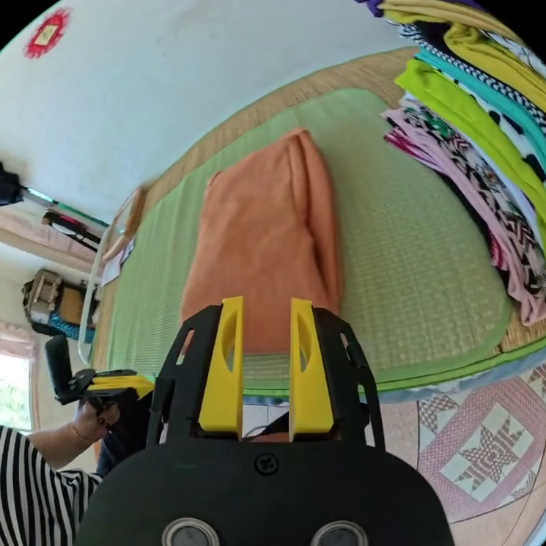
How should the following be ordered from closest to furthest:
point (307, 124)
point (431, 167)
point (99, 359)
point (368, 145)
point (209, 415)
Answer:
point (209, 415), point (431, 167), point (368, 145), point (307, 124), point (99, 359)

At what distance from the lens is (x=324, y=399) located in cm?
6.2

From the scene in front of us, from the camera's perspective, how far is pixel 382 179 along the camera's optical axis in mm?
304

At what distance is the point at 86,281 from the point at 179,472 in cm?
271.5

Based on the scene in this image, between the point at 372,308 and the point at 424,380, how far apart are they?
112 millimetres

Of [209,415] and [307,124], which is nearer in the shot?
[209,415]

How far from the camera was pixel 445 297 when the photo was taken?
20.2 cm

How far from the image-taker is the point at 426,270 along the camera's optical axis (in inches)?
8.94

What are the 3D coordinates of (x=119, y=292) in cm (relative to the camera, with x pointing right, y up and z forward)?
(-69.0, -6.2, 77.5)

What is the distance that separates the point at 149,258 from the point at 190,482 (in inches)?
30.18

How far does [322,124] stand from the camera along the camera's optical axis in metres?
0.430

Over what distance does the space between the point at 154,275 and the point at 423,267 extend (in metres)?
0.686

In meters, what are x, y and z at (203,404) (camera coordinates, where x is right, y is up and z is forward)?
(-0.024, -0.044, 0.058)

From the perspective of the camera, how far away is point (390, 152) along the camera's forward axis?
31.3cm

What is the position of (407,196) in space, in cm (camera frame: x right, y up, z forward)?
(20.6, 12.5, 27.3)

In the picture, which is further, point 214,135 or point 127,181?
point 127,181

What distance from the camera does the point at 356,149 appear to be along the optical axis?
35.3cm

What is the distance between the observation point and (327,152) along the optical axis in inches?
15.29

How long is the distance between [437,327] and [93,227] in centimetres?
178.5

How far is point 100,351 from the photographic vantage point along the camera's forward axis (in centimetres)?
74.6

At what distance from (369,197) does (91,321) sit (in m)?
2.707

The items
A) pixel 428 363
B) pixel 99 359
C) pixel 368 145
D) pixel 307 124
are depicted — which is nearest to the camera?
pixel 428 363
